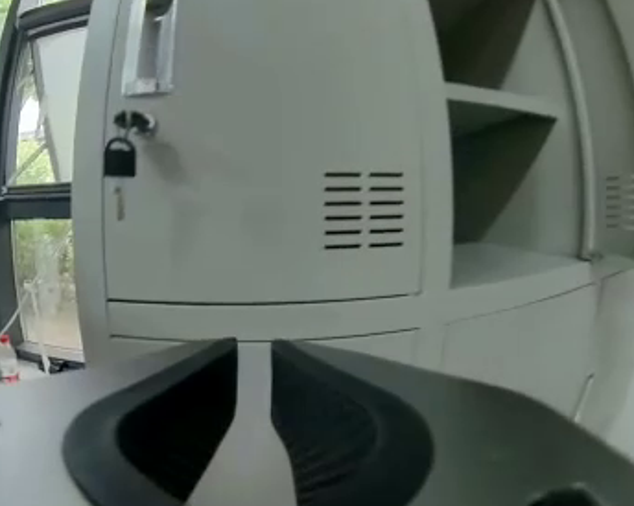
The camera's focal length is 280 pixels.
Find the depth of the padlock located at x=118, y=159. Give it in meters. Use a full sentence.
The padlock located at x=118, y=159 appears at a camera distance of 0.136 meters.
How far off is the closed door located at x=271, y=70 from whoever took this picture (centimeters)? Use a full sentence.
The distance between the lens and the closed door located at x=271, y=70 is 18.3 centimeters.
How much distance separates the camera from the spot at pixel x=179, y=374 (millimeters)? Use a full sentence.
In this image, the depth of the spot at pixel x=179, y=374 is roughly 76 millimeters.
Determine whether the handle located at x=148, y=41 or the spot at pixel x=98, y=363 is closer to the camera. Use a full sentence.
The nearer to the camera, of the handle located at x=148, y=41 and the spot at pixel x=98, y=363, is the handle located at x=148, y=41.
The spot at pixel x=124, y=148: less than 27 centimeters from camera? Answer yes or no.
Yes.
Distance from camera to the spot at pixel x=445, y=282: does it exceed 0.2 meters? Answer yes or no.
Yes.
